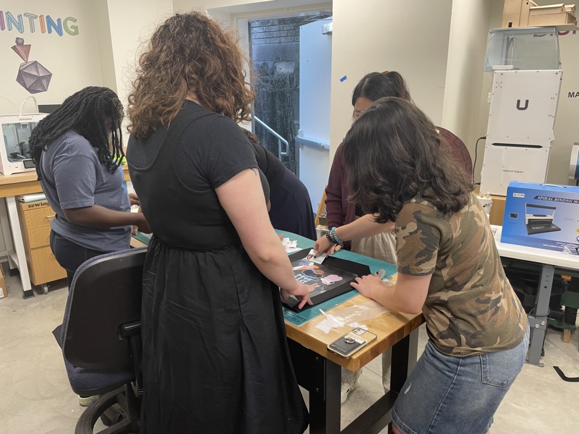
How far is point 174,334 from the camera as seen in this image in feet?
3.72

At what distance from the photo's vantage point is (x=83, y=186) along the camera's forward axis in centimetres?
163

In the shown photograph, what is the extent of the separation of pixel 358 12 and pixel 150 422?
2.76 m

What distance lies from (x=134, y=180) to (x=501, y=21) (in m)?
3.42

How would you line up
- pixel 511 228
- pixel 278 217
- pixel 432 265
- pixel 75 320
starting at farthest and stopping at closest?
pixel 511 228
pixel 278 217
pixel 75 320
pixel 432 265

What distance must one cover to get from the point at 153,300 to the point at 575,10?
367cm

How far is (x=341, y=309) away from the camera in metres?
1.26

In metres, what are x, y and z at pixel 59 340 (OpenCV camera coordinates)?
(-0.79, 0.43, 1.50)

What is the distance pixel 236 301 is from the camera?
1.09m

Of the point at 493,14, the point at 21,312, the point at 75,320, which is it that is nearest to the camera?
the point at 75,320

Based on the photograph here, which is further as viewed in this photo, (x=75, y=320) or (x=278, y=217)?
(x=278, y=217)

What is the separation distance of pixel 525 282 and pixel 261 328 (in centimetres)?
201

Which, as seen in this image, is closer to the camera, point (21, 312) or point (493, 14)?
point (21, 312)

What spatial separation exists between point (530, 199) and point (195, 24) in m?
1.88

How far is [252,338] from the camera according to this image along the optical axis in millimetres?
1109

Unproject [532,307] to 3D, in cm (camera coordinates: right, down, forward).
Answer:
(140, 52, 251)

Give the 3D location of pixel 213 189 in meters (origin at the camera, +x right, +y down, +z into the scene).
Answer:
(-0.18, -0.06, 1.00)

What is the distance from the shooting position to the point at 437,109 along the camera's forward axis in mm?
2775

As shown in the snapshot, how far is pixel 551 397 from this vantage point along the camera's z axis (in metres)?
2.10

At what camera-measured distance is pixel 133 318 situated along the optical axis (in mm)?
1309

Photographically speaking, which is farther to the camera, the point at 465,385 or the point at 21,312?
the point at 21,312

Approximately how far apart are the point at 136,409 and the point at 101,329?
528 mm

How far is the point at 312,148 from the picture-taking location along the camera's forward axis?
12.6ft
